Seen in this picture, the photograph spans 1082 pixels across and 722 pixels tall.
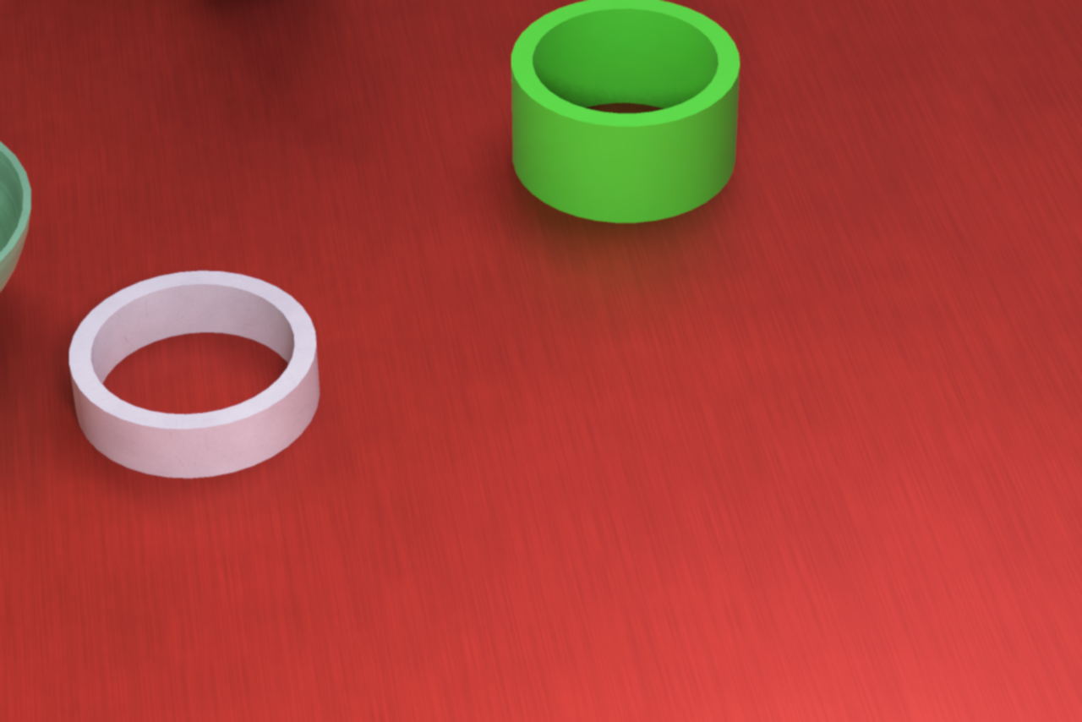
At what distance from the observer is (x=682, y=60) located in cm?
122.0

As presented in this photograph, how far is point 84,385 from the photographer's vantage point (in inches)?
42.07

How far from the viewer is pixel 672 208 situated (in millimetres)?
1181

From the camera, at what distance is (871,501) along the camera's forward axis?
1.054m

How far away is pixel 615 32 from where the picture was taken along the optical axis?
48.13 inches

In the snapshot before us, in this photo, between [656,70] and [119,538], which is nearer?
[119,538]

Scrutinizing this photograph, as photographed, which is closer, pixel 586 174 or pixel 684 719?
pixel 684 719

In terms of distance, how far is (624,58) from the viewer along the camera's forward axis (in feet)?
4.039

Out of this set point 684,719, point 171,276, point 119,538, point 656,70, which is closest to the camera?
point 684,719

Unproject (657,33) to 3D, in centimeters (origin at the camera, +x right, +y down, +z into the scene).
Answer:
(4.9, -13.8, 121.9)

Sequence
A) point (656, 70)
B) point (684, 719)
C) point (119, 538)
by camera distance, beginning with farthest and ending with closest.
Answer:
point (656, 70)
point (119, 538)
point (684, 719)

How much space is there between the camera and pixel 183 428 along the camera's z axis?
105.0cm

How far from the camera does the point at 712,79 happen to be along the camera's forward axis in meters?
1.205

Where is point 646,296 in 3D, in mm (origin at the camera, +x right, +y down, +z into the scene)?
(42, -26, 1145)

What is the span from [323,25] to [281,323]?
0.231 m

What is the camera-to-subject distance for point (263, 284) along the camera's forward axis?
43.84 inches

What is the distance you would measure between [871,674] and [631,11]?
0.348m

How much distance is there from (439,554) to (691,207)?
0.736ft

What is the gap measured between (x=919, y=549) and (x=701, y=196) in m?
0.215

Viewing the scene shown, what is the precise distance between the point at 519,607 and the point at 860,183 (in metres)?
0.283

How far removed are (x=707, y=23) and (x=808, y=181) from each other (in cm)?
7.8

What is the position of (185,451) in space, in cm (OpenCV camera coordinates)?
(-12.9, 3.3, 105.7)
